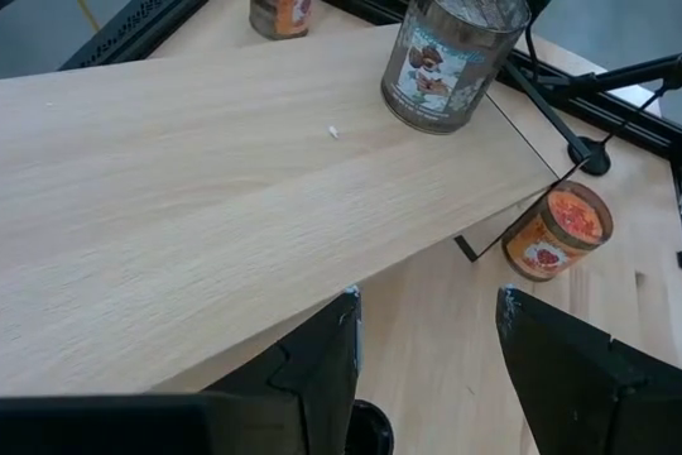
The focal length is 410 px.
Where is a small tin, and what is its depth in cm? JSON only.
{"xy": [563, 228], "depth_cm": 39.1}
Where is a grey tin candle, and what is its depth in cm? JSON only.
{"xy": [459, 33], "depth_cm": 24.4}
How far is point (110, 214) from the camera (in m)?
0.208
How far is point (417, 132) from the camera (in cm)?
30.5
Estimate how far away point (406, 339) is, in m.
0.379
